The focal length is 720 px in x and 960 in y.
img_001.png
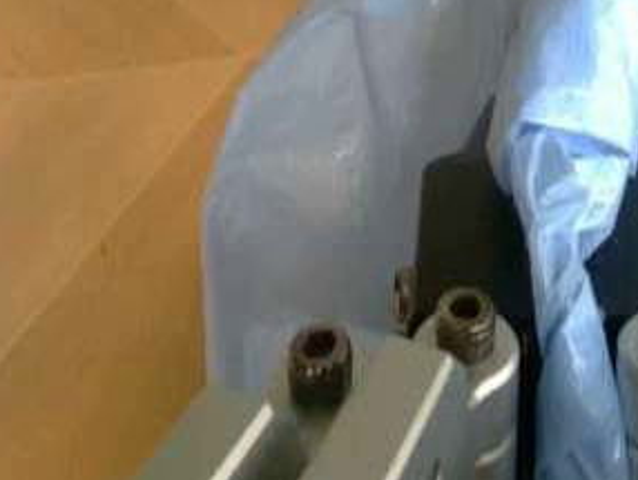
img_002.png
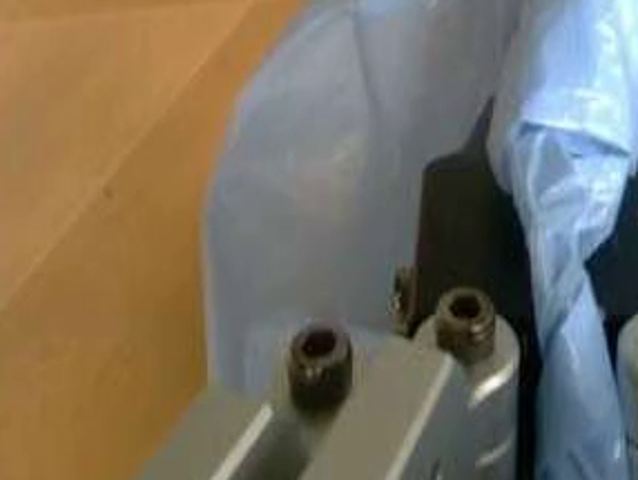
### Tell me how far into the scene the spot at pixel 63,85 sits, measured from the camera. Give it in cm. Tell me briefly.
Roughly 54.8cm from the viewpoint.

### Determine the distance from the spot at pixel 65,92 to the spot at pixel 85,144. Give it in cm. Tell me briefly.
About 3.6cm.

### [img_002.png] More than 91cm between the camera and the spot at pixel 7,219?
no

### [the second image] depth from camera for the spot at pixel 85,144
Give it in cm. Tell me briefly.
Around 53.2cm.

